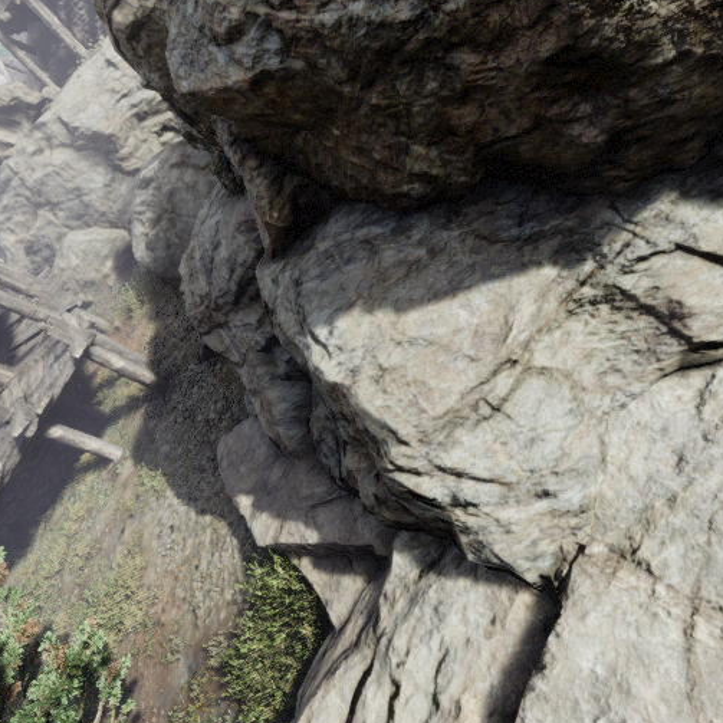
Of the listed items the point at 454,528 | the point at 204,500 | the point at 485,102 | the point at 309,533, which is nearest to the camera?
the point at 485,102

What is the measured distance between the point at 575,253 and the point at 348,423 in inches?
115

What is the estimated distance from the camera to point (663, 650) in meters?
3.06

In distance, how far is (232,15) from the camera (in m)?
3.59

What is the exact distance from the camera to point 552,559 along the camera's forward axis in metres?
3.80

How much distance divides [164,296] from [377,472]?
13.6 metres

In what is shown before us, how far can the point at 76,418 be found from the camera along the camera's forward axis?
1377cm

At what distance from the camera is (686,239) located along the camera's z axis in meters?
3.73

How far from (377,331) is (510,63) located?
7.43ft

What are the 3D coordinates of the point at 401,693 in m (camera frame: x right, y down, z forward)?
(0.36, 2.96, 4.11)

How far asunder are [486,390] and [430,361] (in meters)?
0.54

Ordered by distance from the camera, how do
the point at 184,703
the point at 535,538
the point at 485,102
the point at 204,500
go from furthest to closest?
the point at 204,500
the point at 184,703
the point at 535,538
the point at 485,102

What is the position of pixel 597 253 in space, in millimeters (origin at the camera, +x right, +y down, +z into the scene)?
(2042, -933, 3989)

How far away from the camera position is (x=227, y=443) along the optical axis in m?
8.79

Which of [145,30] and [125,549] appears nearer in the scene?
[145,30]

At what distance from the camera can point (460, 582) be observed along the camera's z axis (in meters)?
4.25

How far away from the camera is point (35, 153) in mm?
19637

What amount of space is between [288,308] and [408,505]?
243 centimetres

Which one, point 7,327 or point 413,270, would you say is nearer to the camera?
point 413,270

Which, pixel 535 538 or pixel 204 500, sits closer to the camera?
pixel 535 538

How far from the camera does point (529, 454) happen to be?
12.8 feet

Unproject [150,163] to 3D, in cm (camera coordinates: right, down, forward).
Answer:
(-692, -649, 1503)

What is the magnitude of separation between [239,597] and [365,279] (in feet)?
19.9
